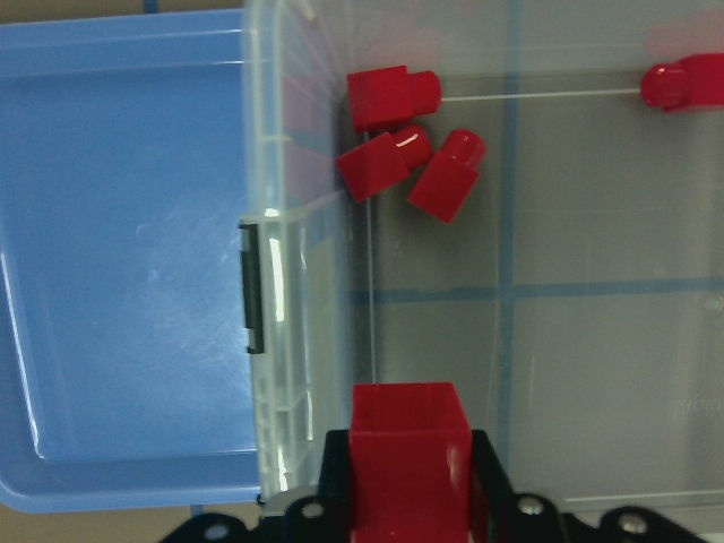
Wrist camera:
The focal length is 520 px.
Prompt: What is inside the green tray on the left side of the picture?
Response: The tray is blue, and it looks empty.

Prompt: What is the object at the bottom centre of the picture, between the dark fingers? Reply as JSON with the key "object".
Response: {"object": "red block"}

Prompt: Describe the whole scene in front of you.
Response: You are looking down at a clear plastic bin with several red blocks lying in it, next to an empty blue tray. Another red block is at your gripper in the foreground. Blue lines cross the surface seen through the bin.

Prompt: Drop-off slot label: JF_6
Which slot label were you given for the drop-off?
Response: The drop-off slot label is JF_6.

Prompt: distance from camera to pixel column 455, row 487, in millimetres? A rough figure will do. Digits only.
Response: 138

